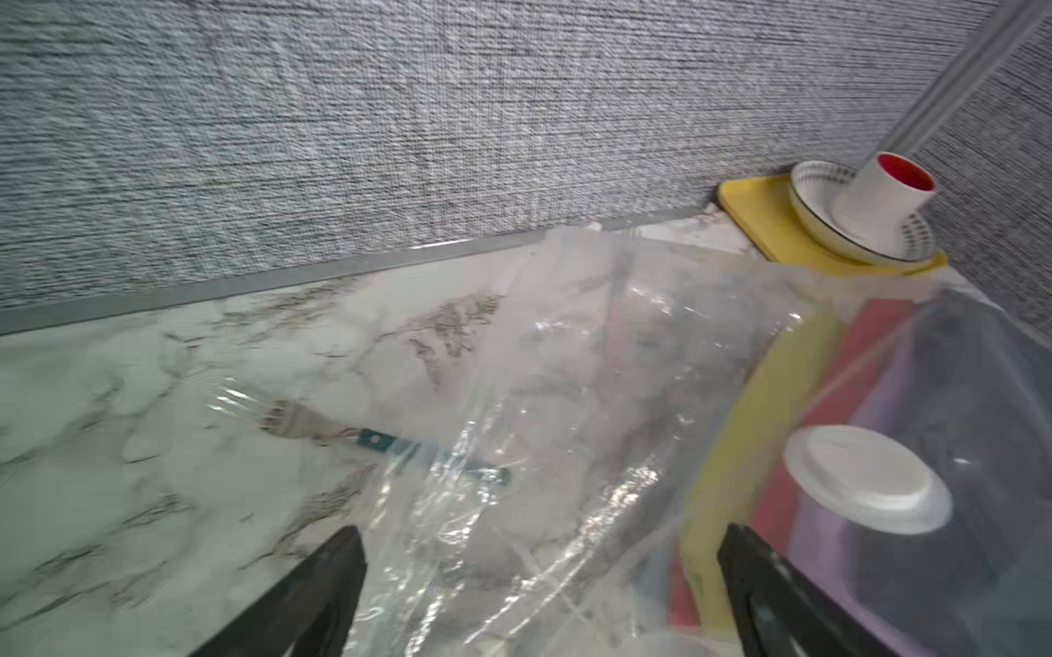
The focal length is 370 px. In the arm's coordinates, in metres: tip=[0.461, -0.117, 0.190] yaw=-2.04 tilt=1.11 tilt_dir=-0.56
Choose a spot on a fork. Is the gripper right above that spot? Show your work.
Fork: pixel (286, 418)
Where the gripper would land: (488, 588)
Gap right in the picture ≈ -0.154 m
Gap up in the picture ≈ 0.097 m
Picture right, in the arm's axes = (cos(yaw), sin(yaw)) = (cos(-2.04), sin(-2.04)) = (-0.452, -0.892)
Picture up, in the arm's axes = (-sin(yaw), cos(yaw)) = (0.892, -0.452)
Move = gap right · picture right + gap up · picture up = -0.154 · (-0.452, -0.892) + 0.097 · (0.892, -0.452) = (0.156, 0.094) m
Target = tip + move = (0.461, -0.117) + (0.156, 0.094) = (0.617, -0.023) m
Length of the move = √(0.156² + 0.094²) = 0.182 m
Lined up (within 0.02 m)? 0.182 ≥ 0.02, so no
